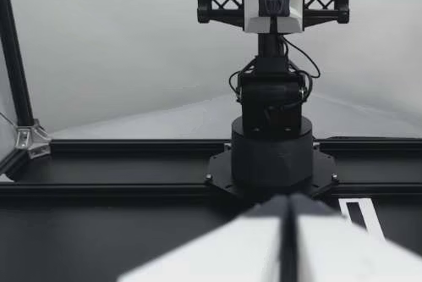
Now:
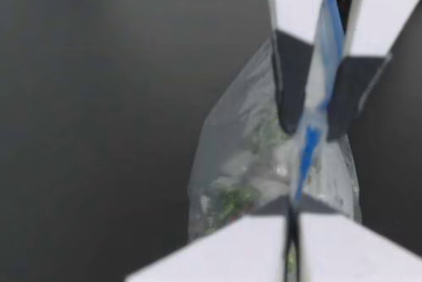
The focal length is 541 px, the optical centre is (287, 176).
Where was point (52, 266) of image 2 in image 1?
out of view
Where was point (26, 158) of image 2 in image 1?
out of view
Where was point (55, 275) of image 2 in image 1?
out of view
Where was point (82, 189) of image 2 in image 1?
out of view
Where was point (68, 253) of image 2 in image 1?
out of view
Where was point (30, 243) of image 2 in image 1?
out of view
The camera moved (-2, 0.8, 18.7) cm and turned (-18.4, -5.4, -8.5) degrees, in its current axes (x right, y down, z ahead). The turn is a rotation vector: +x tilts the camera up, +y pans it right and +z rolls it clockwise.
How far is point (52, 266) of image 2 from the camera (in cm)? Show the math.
In image 1: out of view, so can't triangulate
Depth ~ 28.0 cm
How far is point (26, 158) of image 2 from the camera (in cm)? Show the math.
In image 1: out of view, so can't triangulate
Depth ~ 32.9 cm
